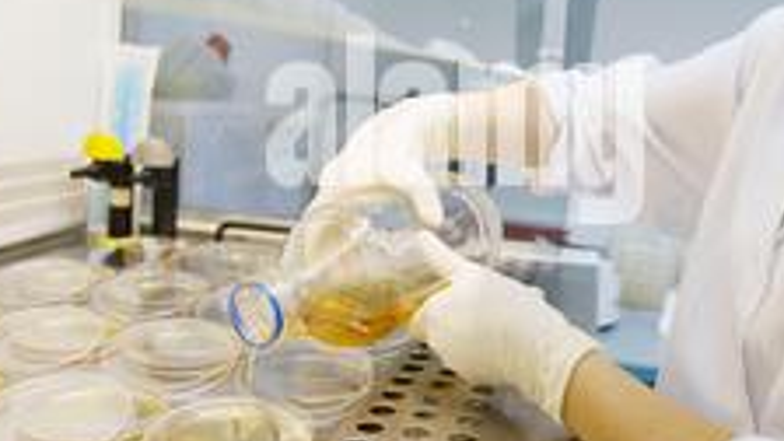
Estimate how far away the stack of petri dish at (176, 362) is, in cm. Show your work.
Edge pixels: (106, 358), (243, 358)
True span ≈ 13.6 cm
Apparent span = 243 − 106 = 137 px
Focal length ≈ 820 px
Depth = focal length × true span / apparent span = 820 × 13.6 / 137 = 81.4 cm
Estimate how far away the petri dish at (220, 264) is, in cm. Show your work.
Edge pixels: (174, 261), (276, 262)
True span ≈ 14.4 cm
Apparent span = √((276 − 174)² + (262 − 261)²) = 102 px
Depth = focal length × true span / apparent span = 820 × 14.4 / 102 = 115.8 cm
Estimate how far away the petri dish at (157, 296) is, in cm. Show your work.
Edge pixels: (89, 297), (210, 288)
True span ≈ 14.4 cm
Apparent span = √((210 − 89)² + (297 − 288)²) = 121 px
Depth = focal length × true span / apparent span = 820 × 14.4 / 121 = 97.6 cm
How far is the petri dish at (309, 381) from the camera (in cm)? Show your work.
Edge pixels: (241, 376), (371, 392)
True span ≈ 13.0 cm
Apparent span = √((371 − 241)² + (392 − 376)²) = 131 px
Depth = focal length × true span / apparent span = 820 × 13.0 / 131 = 81.4 cm
